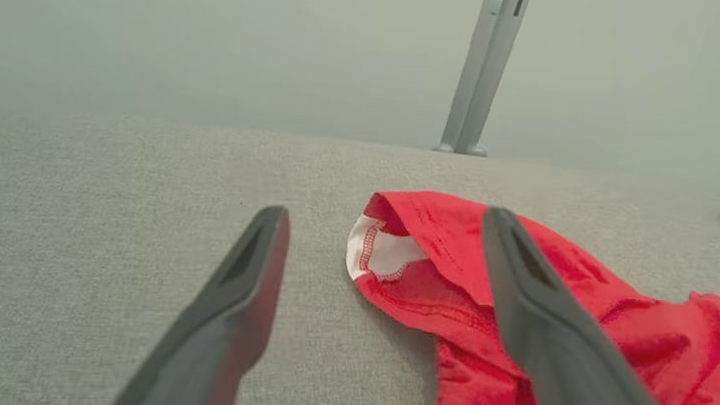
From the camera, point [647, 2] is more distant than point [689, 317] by 50.5 cm.
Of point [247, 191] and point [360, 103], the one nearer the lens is point [247, 191].
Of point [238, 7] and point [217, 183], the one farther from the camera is point [238, 7].
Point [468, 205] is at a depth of 28.4 cm.
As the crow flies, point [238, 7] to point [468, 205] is 52.6 cm.
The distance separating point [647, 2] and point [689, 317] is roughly 69.1 cm.
